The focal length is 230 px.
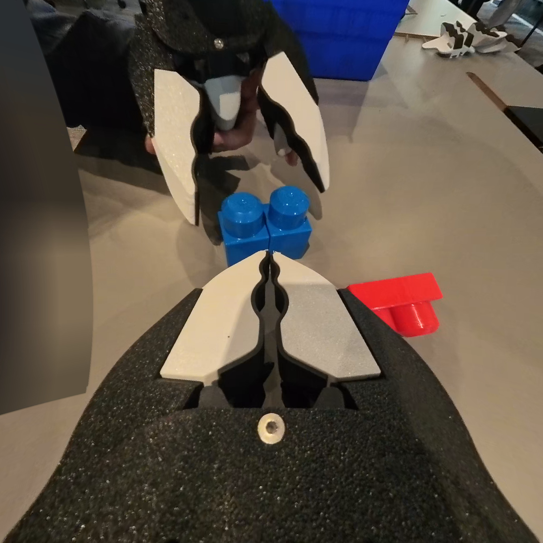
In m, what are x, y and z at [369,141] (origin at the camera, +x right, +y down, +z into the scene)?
(0.126, -0.166, 0.291)

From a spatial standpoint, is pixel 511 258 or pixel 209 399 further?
pixel 511 258

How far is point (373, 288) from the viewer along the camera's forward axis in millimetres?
150

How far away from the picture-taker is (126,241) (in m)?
0.19

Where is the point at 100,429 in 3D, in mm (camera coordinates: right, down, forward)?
(-39, 36, 52)

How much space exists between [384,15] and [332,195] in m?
0.28

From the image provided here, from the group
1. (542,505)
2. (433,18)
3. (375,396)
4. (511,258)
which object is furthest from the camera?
(433,18)

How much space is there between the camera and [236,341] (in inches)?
2.84

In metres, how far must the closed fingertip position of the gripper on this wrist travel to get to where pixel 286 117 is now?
0.10

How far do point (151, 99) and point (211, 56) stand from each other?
0.05m

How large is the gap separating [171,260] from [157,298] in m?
0.03

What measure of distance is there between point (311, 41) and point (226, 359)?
0.44 metres

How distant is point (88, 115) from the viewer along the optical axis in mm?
238

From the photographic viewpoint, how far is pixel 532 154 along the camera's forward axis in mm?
308

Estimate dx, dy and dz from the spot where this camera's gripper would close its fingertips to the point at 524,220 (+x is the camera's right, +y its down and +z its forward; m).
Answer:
(0.270, -0.044, 0.100)

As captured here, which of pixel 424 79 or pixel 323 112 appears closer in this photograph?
pixel 323 112

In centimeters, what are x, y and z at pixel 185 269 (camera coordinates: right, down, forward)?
(-6.9, -0.2, 18.3)

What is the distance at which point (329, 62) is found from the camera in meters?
0.35

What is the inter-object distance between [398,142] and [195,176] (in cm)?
28.1

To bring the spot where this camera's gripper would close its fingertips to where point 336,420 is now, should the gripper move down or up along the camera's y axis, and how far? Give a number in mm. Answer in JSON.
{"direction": "down", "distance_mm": 42}

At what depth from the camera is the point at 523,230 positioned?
0.773 ft

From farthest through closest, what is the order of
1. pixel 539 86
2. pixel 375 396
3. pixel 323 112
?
pixel 539 86
pixel 323 112
pixel 375 396

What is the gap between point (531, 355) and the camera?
17.1 centimetres

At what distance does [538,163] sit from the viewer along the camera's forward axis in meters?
0.30

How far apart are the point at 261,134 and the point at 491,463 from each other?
0.35m

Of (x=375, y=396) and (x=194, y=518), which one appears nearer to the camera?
(x=194, y=518)

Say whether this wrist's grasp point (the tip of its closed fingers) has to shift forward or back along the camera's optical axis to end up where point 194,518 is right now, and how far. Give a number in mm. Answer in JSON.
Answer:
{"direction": "back", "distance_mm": 105}
